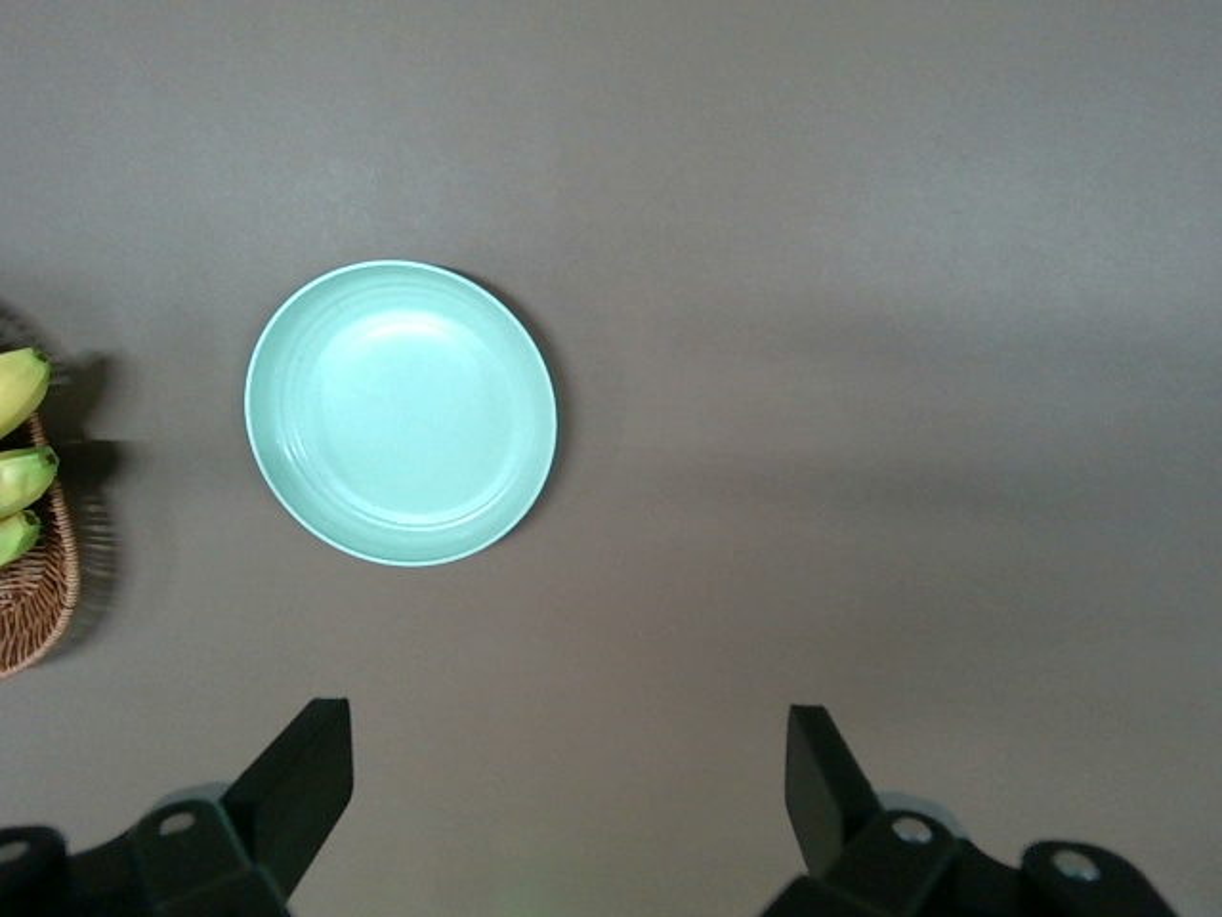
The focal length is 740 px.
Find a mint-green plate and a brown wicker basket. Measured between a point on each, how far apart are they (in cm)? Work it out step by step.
Mint-green plate: at (401, 400), depth ~ 48.8 cm
Brown wicker basket: at (41, 583), depth ~ 51.5 cm
Offset in the image plane ~ 29.1 cm
Depth offset = 51.5 - 48.8 = 2.7 cm
Distance = sqrt(offset in the image plane**2 + depth offset**2) = sqrt(29.1**2 + 2.7**2) = 29.2 cm
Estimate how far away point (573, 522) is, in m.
0.515
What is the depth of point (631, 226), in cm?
46.3
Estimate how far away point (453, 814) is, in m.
0.581
